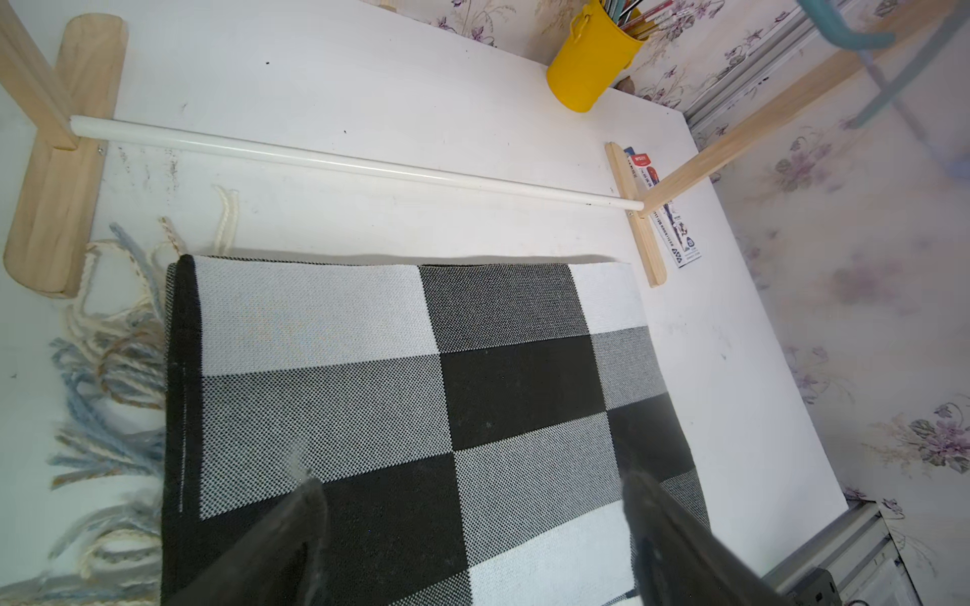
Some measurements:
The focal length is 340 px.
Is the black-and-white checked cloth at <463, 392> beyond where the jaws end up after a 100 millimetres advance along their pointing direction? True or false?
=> True.
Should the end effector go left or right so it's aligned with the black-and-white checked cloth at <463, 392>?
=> With respect to the fingers, the black-and-white checked cloth at <463, 392> is located on the left.
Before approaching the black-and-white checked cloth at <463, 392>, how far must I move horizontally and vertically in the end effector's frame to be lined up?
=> The in-plane displacement from the gripper axis to the black-and-white checked cloth at <463, 392> amounts to 13 millimetres left and 104 millimetres down.
